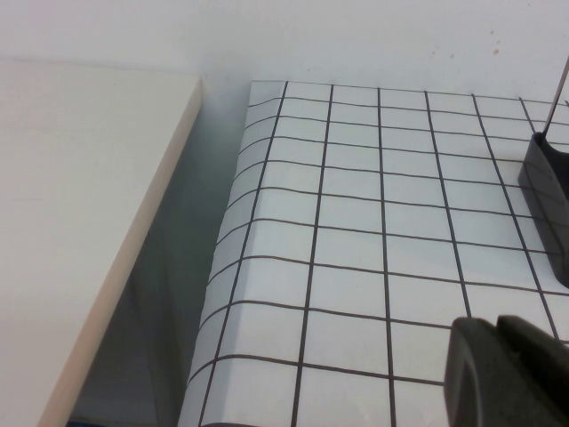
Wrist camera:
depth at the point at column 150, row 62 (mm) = 559
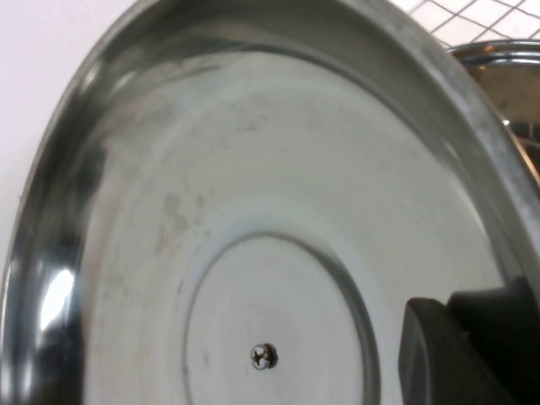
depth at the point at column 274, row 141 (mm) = 176
